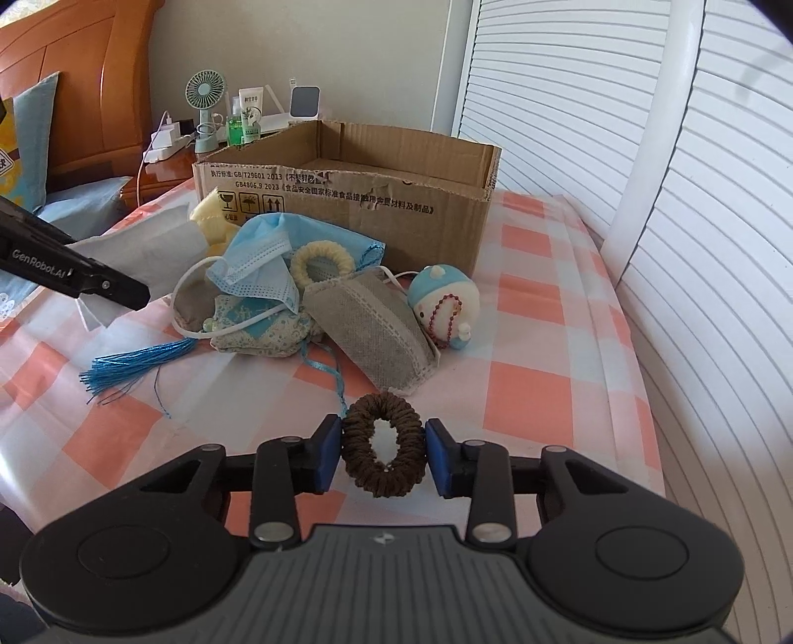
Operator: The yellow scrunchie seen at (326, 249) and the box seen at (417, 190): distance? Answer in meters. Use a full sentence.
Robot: The vector from the yellow scrunchie seen at (326, 249) to the box seen at (417, 190) has a length of 0.074 meters.
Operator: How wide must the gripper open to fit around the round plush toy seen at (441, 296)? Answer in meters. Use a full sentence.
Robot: Width-wise, the round plush toy seen at (441, 296) comes in at 0.041 meters.
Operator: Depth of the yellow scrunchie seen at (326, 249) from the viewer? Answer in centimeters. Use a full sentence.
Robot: From the lens, the yellow scrunchie seen at (326, 249) is about 24.7 centimeters away.
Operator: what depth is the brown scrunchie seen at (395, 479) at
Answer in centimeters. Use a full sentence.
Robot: Along the camera's viewing axis, the brown scrunchie seen at (395, 479) is 13.4 centimeters out.
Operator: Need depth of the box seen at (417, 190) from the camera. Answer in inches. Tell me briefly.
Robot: The box seen at (417, 190) sits 9.3 inches from the camera.
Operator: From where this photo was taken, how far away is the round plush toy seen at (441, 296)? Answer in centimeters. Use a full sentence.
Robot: Seen from the camera, the round plush toy seen at (441, 296) lies at a depth of 21.6 centimeters.
